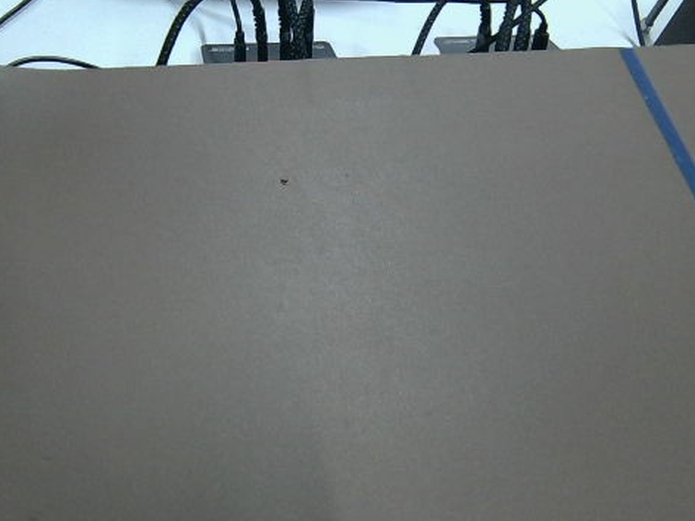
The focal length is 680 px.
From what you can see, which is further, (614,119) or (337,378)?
(614,119)

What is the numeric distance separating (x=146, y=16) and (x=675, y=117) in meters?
0.377

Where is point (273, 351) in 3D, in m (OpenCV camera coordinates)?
(-0.031, 0.037, 0.277)

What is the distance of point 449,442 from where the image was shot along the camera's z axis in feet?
0.882

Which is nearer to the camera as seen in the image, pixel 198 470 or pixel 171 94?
pixel 198 470

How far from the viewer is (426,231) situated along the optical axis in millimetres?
322

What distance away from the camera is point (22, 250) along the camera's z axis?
28.4 centimetres

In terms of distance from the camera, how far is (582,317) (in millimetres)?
310

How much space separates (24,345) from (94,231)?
0.058 meters

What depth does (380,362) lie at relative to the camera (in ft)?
0.927

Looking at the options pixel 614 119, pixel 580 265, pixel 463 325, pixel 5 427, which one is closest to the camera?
pixel 5 427

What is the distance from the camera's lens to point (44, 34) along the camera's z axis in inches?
19.65

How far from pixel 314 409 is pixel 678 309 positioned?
17.9 centimetres

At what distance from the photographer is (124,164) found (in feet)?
1.034

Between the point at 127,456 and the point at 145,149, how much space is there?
0.147 m

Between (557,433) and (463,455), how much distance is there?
42mm

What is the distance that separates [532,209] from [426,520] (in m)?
0.162

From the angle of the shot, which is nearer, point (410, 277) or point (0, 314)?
point (0, 314)

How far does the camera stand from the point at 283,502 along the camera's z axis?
0.246m

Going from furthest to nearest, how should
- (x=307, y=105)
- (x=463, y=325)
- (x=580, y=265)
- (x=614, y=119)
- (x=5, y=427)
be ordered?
1. (x=614, y=119)
2. (x=307, y=105)
3. (x=580, y=265)
4. (x=463, y=325)
5. (x=5, y=427)

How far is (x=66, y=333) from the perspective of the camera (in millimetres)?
267

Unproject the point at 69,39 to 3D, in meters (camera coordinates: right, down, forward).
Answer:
(-0.203, -0.162, 0.501)

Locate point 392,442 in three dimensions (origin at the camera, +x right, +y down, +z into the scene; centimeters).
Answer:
(1.8, 7.2, 26.5)
